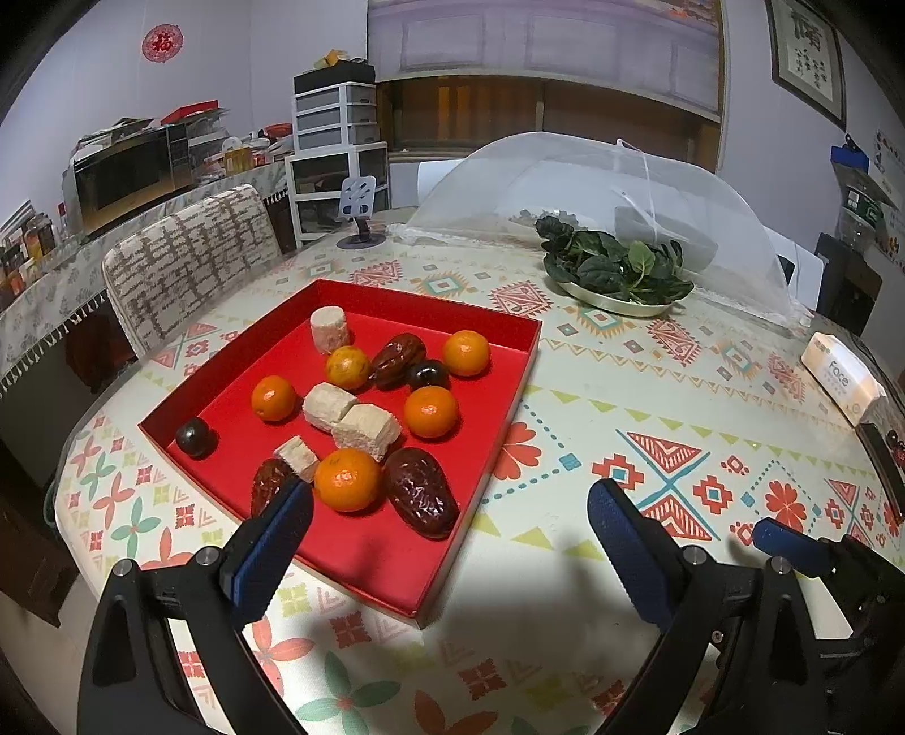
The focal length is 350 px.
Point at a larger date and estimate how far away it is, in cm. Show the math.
Position in the image: (422, 500)
Edge pixels: (393, 508), (447, 481)
Size in pixels = sqrt((447 - 393)^2 + (508 - 481)^2) = 60 px
Actual size: about 3.0 cm
Depth = focal length * actual size / size in pixels = 350 * 3.0 / 60 = 17.5 cm
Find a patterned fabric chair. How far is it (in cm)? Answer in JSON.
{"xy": [186, 260], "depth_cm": 46.6}
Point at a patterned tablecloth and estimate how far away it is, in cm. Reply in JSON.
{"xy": [650, 407], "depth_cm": 24.6}
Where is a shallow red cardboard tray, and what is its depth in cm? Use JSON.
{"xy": [512, 362], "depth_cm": 28.2}
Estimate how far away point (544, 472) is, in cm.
20.4
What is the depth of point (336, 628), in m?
0.130
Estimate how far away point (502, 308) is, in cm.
35.4
